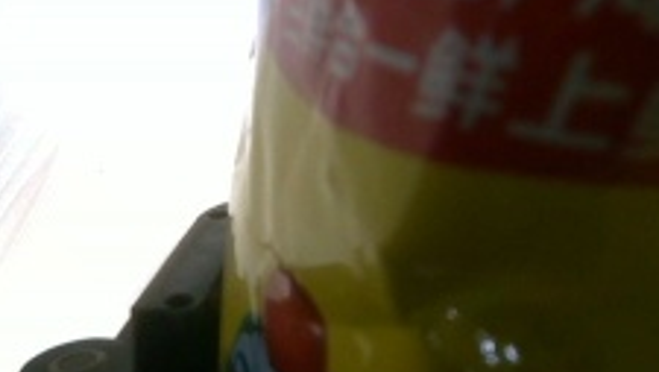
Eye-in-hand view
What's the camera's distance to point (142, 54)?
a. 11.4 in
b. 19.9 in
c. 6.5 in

a

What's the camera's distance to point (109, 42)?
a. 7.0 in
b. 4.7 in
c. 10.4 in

c

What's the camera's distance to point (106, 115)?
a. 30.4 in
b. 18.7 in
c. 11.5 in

c

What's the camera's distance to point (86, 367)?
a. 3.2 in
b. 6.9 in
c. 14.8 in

a

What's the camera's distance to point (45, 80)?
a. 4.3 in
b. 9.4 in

b

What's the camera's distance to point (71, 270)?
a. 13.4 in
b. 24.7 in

a

